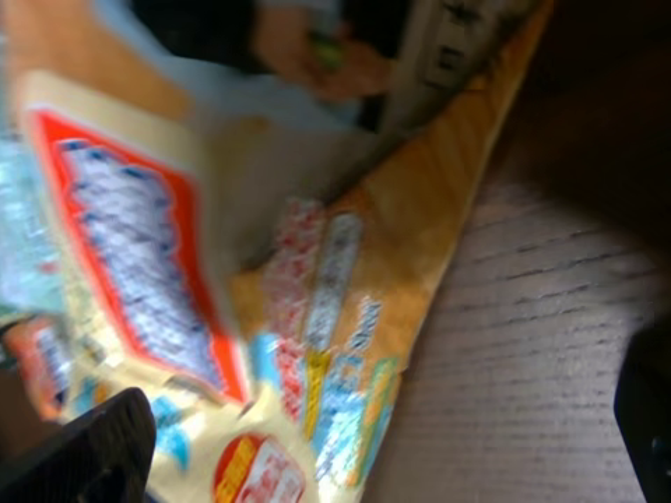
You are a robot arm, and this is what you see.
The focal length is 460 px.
<question>how far the spot at 41,421 from the spot at 647,264
Use mm. A rough figure will do.</question>
<answer>Approx. 400 mm</answer>
<question>how far the spot at 533,366 from the spot at 538,231
Use mm. A rough figure will do.</question>
<answer>Approx. 34 mm</answer>
<question>how far the spot at 635,291 from the spot at 270,322
Use mm. A rough figure will do.</question>
<answer>Approx. 75 mm</answer>
<question>From this vantage point, how far off is the spot at 41,396? Use mm. A rough figure will do.</question>
<answer>Approx. 230 mm</answer>
<question>In this picture, how far from the camera is the spot at 647,264? Use mm. A rough figure will do.</question>
<answer>Approx. 84 mm</answer>
<question>Estimate the camera's range to the spot at 41,421. Use mm. A rough figure will do.</question>
<answer>Approx. 347 mm</answer>
